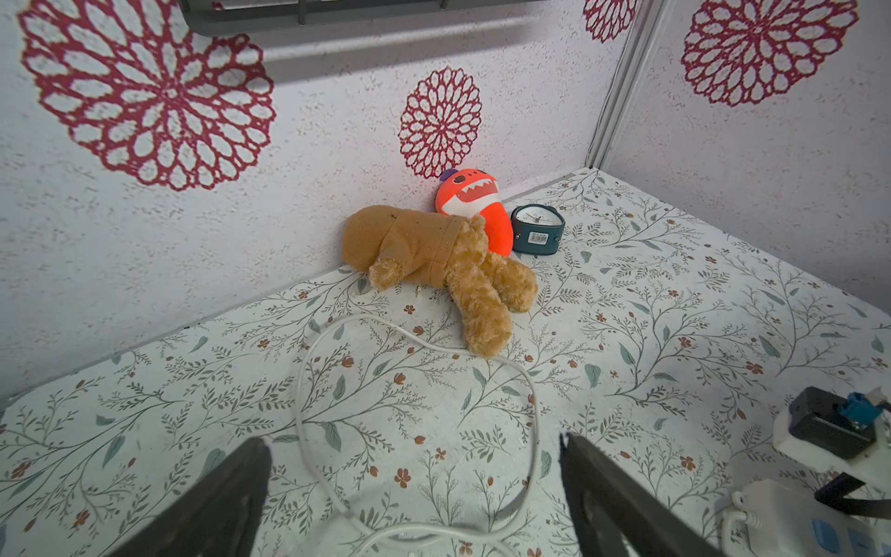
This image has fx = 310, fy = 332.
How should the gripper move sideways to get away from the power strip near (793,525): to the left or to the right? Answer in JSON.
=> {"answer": "left"}
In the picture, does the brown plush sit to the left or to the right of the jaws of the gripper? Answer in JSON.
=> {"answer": "left"}
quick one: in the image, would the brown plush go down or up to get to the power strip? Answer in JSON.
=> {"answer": "down"}
